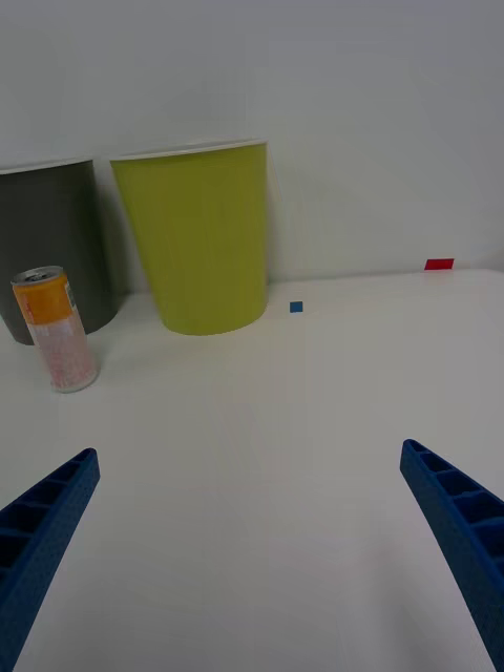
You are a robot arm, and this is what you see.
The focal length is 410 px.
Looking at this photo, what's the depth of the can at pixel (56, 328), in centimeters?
Around 42.5 cm.
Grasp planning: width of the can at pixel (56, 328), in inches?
Roughly 2.1 in.
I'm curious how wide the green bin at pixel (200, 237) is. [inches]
About 6.8 in.
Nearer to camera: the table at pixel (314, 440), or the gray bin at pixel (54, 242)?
Should be the table.
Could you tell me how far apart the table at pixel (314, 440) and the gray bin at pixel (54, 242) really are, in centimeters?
About 39.8 cm apart.
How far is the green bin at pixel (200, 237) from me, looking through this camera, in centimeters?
About 48.0 cm from the camera.
